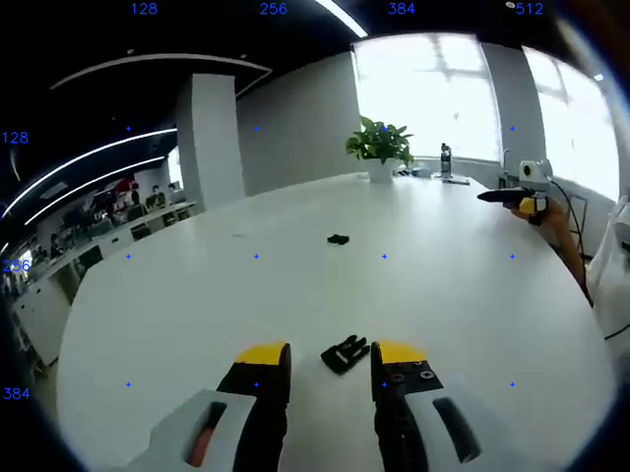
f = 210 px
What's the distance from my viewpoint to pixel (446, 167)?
3.7 feet from the camera.
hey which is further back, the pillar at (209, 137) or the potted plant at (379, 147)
It's the pillar.
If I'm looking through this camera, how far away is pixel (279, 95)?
8.3 feet.
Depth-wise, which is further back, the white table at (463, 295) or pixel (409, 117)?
Pixel (409, 117) is deeper.
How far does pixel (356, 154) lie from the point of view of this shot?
Around 3.6 feet.
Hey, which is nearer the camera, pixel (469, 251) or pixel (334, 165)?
Going with pixel (469, 251).
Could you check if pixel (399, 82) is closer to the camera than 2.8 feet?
nope
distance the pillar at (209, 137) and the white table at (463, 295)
That's roughly 9.7 feet.
